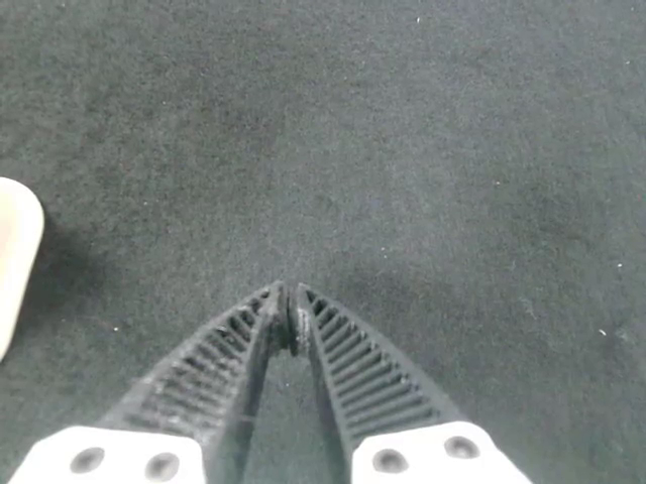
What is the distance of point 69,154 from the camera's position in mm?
170

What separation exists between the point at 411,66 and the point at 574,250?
0.100 m

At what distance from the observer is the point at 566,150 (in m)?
0.191

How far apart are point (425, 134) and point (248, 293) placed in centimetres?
9.5

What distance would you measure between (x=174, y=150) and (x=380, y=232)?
84mm

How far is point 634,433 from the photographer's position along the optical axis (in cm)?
15.7

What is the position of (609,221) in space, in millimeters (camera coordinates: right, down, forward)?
(115, -5, 182)

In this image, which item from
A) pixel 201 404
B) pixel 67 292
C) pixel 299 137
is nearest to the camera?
pixel 201 404

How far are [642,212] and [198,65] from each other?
0.189 meters

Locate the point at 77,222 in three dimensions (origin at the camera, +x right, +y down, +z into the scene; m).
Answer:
(-0.085, -0.004, 0.163)

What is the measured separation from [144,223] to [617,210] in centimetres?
18.3

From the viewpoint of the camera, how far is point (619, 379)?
16.3cm

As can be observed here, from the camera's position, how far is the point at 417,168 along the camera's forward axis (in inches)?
7.15

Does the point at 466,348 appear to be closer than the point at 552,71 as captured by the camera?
Yes

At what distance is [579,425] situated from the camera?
0.156 metres

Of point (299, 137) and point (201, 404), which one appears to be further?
point (299, 137)

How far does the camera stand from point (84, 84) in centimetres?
18.0

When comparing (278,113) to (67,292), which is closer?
(67,292)

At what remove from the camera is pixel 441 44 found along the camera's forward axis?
0.663 feet

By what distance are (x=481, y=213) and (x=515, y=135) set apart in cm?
4.0

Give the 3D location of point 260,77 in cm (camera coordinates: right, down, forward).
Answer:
(-2.3, -6.4, 18.8)

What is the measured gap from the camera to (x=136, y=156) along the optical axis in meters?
0.172

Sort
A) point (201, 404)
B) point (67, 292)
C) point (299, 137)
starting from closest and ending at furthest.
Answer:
1. point (201, 404)
2. point (67, 292)
3. point (299, 137)
